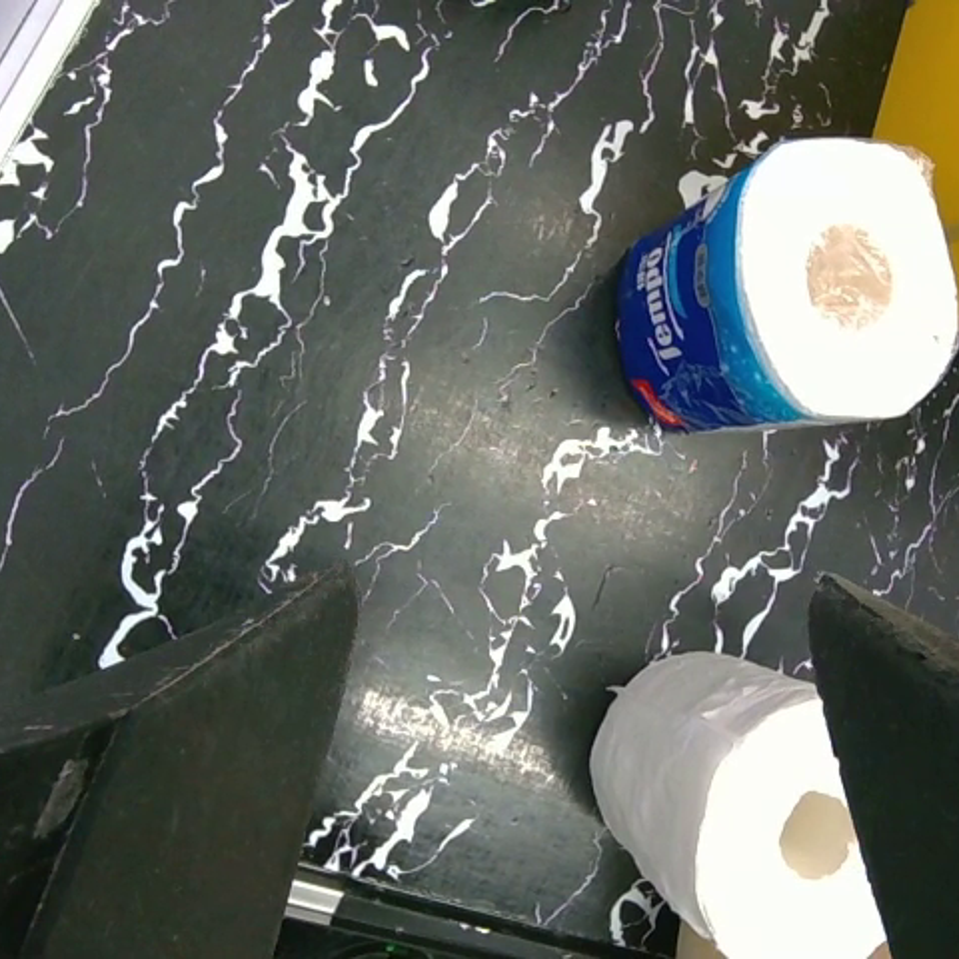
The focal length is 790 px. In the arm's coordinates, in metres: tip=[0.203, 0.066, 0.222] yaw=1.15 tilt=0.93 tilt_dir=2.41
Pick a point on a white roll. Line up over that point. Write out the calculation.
White roll: at (714, 760)
Spot straight below the gripper: (401, 526)
Gap right in the picture: about 0.098 m
Gap up in the picture: about -0.082 m
Picture right, in the arm's axes = (cos(yaw), sin(yaw)) = (cos(1.15), sin(1.15)) = (0.408, 0.913)
Picture up, in the arm's axes = (-sin(yaw), cos(yaw)) = (-0.913, 0.408)
Move = gap right * picture right + gap up * picture up = 0.098 * (0.408, 0.913) + (-0.082) * (-0.913, 0.408) = (0.115, 0.056) m
Goal = tip + move = (0.203, 0.066) + (0.115, 0.056) = (0.318, 0.122) m
Distance to move = sqrt(0.115^2 + 0.056^2) = 0.128 m
Lined up before moving (within 0.02 m)? 0.128 >= 0.02, so no
